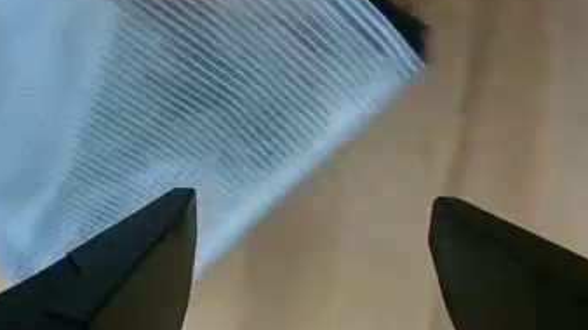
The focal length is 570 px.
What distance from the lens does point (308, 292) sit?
247 millimetres

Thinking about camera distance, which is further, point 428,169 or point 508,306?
point 428,169

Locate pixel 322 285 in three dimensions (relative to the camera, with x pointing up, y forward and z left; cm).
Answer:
(-5.2, 24.8, -1.2)

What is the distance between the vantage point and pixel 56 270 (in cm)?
7.2

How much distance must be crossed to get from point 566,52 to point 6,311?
0.266 meters

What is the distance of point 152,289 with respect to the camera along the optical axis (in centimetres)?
7.9

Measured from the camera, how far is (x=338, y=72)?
0.162 m

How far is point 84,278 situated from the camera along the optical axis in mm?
70

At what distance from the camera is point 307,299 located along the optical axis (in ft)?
0.809

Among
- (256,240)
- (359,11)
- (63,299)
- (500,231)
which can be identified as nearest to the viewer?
(63,299)

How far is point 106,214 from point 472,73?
171 millimetres

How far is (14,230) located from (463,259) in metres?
0.193

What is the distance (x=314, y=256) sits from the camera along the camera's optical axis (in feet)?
0.814

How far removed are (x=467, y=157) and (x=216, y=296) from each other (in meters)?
0.126

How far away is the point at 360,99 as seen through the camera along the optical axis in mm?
163

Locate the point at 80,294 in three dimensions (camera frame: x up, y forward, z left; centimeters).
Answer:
(-1.5, 6.6, 2.5)

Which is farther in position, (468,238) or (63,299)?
(468,238)

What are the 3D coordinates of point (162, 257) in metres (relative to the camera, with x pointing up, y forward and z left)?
(-0.014, 0.082, 0.019)

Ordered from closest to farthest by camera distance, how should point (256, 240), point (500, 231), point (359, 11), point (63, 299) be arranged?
point (63, 299)
point (500, 231)
point (359, 11)
point (256, 240)

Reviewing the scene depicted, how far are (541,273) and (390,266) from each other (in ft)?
0.585

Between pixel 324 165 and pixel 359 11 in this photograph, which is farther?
pixel 324 165

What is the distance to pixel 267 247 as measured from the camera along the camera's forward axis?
247mm

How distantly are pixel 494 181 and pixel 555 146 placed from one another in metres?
0.033
